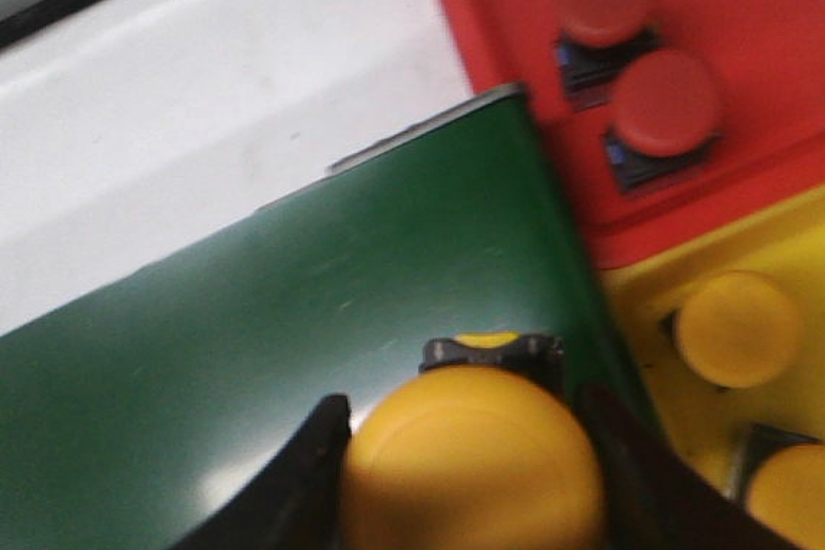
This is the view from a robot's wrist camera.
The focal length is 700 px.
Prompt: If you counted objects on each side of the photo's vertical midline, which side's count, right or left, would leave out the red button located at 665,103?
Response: Left

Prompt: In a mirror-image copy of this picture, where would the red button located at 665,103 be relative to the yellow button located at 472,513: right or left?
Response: Left

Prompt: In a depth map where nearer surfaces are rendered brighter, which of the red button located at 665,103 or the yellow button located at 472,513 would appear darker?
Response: The red button

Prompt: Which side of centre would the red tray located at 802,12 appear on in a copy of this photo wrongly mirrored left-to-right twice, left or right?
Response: Right

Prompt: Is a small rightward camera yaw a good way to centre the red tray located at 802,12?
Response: Yes

